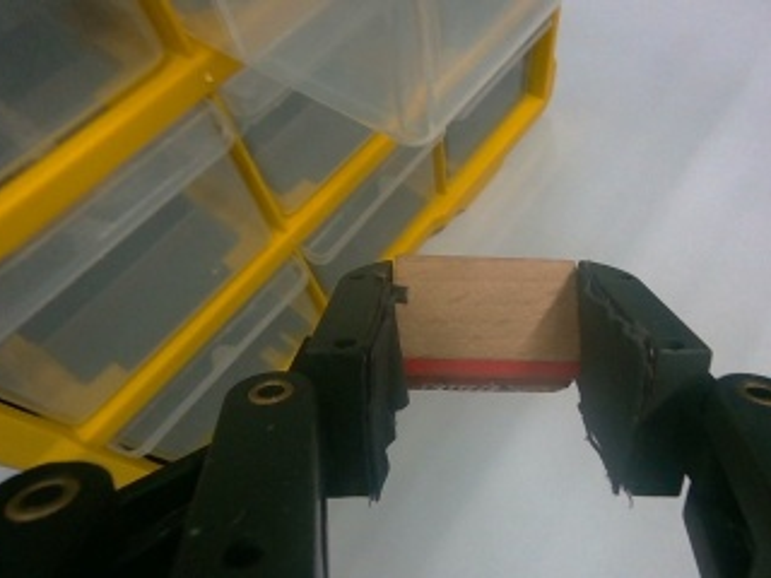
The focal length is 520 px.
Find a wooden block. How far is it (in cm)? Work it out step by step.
Pixel: (487, 319)
Edges: (487, 258), (487, 388)
Apparent span = 388 − 258 = 130 px
Physical span ≈ 2.7 cm
Distance from the camera = focal length × physical span / apparent span = 520 × 2.7 / 130 = 10.8 cm
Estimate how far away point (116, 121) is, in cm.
15.7
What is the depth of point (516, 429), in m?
0.312
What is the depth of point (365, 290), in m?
0.096
